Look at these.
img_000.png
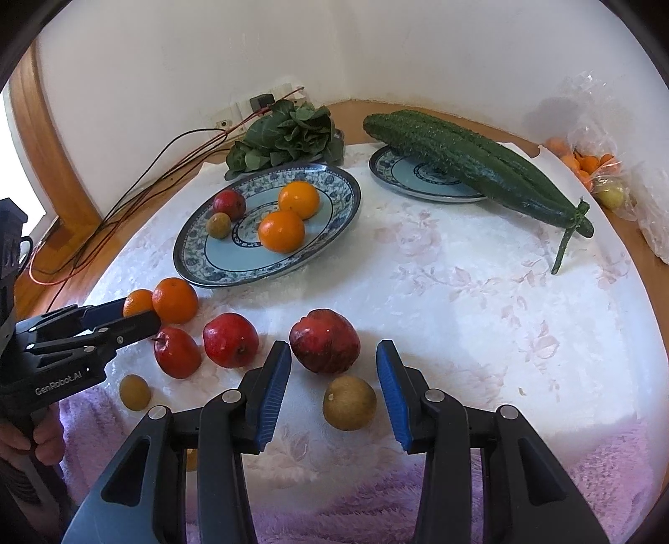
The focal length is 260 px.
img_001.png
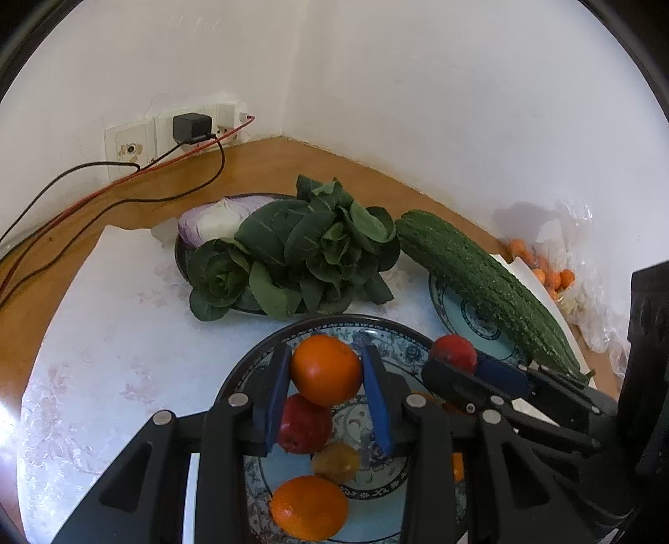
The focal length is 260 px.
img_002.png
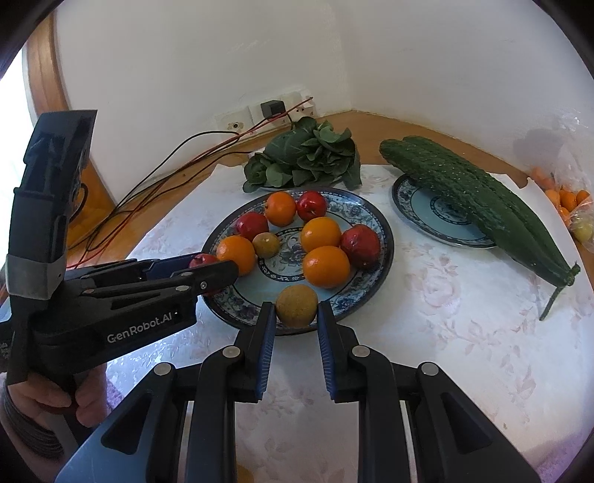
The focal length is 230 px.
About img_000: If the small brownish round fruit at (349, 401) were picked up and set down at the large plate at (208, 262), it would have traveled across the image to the left.
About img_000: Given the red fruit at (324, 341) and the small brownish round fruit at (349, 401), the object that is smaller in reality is the small brownish round fruit.
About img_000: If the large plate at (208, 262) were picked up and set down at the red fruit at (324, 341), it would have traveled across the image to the right.
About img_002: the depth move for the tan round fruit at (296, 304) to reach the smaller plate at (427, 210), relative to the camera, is farther
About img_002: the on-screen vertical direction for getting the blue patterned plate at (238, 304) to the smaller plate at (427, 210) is up
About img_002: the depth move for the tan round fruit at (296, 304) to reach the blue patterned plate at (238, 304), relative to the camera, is farther
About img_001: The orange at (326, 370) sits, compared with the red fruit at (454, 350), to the left in the photo.
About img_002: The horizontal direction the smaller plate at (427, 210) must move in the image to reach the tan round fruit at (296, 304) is left.
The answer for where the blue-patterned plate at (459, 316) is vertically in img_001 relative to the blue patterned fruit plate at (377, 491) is up.
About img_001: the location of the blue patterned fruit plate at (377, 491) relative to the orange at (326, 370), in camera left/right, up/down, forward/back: 29 mm to the right, 81 mm down and 5 mm forward
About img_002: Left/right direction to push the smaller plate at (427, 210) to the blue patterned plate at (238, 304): left.
